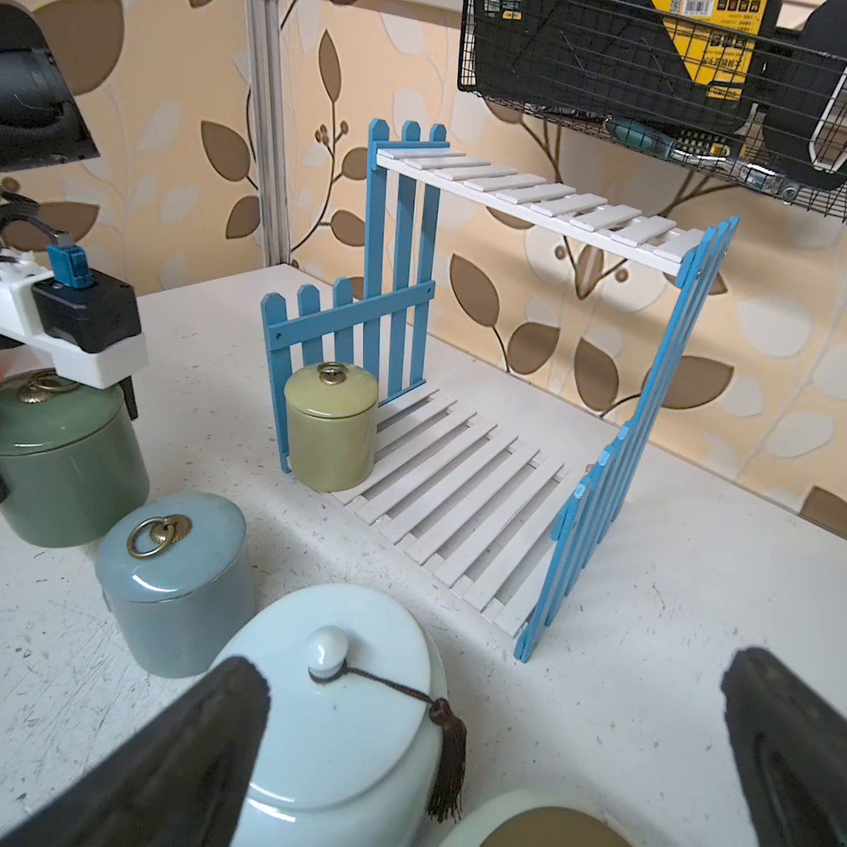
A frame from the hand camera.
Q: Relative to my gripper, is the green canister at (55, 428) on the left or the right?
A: Left
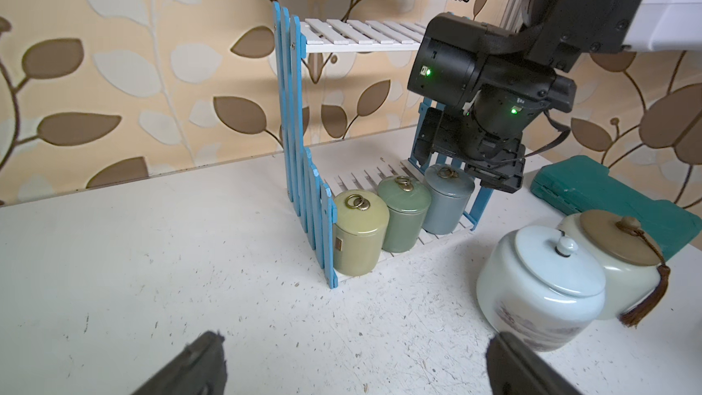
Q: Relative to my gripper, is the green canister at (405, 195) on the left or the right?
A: Right
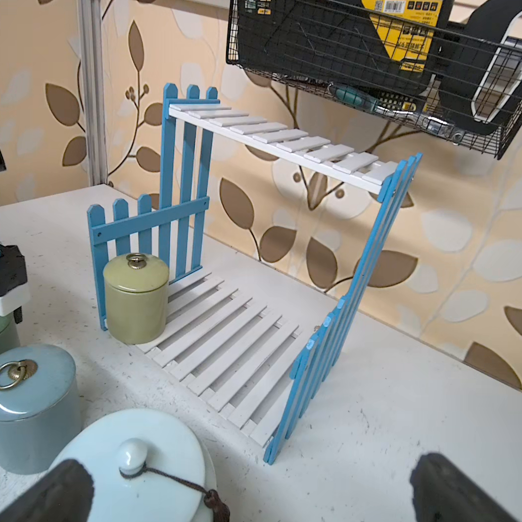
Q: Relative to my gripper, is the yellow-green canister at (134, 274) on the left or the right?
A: Left
